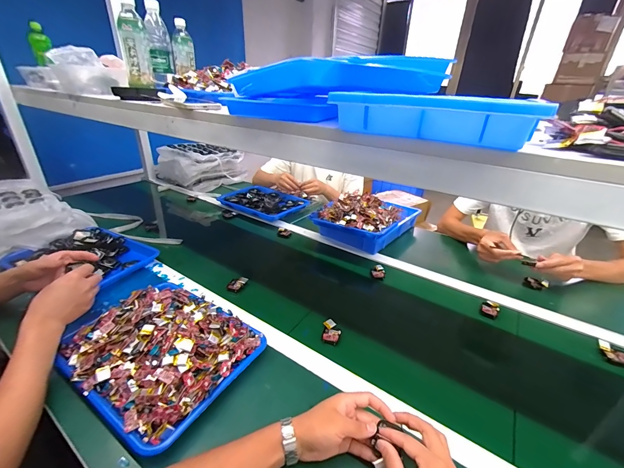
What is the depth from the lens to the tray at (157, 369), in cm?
53.4
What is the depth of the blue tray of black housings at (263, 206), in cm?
118.7
